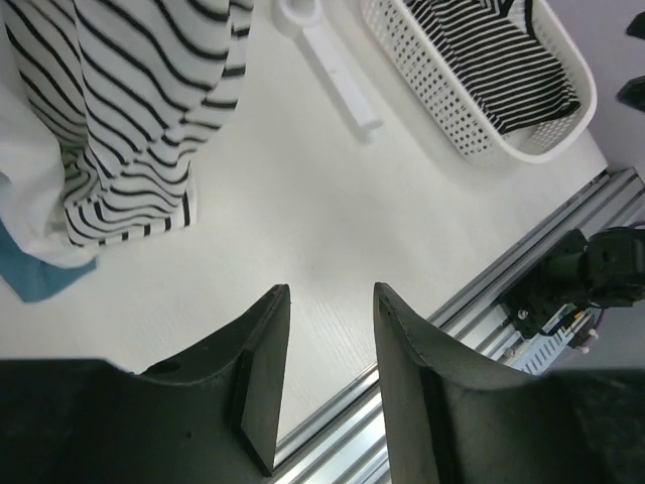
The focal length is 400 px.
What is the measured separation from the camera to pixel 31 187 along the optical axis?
0.825 ft

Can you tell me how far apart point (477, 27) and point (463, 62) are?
0.050m

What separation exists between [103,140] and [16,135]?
0.175 feet

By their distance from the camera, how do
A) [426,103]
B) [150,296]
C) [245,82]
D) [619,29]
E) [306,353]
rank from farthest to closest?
[619,29]
[426,103]
[245,82]
[306,353]
[150,296]

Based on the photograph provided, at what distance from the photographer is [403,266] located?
1.571 ft

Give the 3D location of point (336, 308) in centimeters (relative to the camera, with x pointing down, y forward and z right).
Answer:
(7.2, 43.6, 0.9)

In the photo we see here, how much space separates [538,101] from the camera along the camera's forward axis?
1.866 ft

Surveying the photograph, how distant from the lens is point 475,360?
80mm

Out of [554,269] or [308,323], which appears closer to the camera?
[308,323]

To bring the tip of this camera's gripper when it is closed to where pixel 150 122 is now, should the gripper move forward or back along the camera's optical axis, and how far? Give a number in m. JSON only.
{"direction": "forward", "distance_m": 0.057}

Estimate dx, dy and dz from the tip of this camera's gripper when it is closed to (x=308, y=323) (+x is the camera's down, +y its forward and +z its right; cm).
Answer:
(6.7, 27.2, -2.1)

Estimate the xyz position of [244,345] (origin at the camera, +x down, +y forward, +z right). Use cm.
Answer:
(2.3, 8.7, -1.8)

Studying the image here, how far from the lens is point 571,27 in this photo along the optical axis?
2.130 ft

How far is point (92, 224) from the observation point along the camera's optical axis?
0.301m

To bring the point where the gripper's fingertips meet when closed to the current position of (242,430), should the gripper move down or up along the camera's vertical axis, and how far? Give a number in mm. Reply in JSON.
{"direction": "down", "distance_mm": 17}

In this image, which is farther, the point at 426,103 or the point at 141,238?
the point at 426,103

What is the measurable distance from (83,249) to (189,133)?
189 mm

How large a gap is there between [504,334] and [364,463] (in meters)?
0.246

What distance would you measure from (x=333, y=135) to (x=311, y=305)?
0.675ft

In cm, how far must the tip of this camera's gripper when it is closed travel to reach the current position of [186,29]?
12.1

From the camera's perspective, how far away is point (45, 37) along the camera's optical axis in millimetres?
232

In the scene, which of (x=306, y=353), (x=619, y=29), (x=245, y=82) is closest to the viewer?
(x=306, y=353)

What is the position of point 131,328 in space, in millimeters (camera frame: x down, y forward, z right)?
(79, 360, -181)

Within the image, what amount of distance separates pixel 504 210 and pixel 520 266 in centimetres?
8.3

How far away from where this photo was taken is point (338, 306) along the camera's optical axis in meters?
0.437

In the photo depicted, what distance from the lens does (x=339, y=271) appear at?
0.446 m

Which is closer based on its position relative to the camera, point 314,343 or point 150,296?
point 150,296
